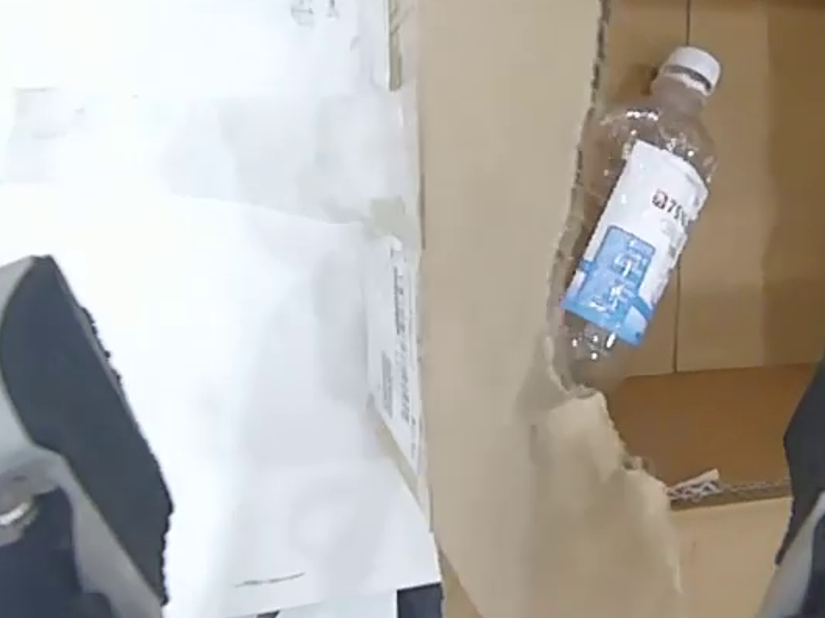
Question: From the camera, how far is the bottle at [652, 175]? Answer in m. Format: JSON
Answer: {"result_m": 0.345}

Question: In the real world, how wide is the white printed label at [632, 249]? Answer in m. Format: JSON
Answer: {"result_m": 0.041}

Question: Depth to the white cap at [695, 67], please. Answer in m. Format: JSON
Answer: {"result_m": 0.371}

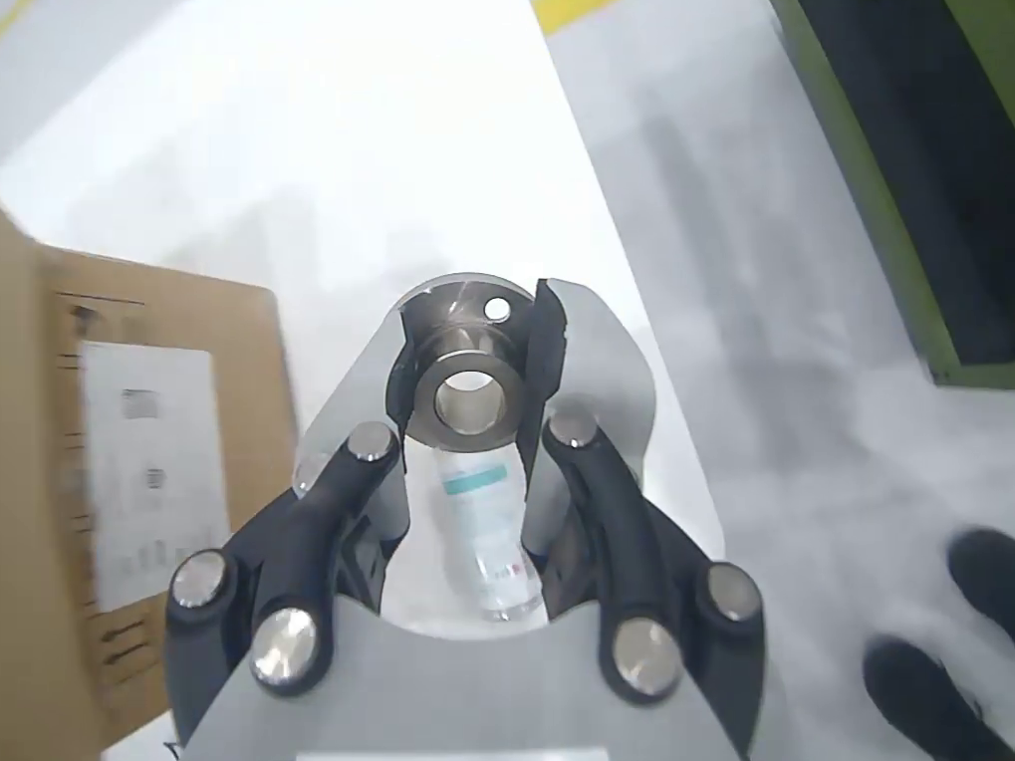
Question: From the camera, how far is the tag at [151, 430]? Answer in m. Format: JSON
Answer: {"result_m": 0.253}

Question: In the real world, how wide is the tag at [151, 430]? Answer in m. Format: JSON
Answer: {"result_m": 0.071}

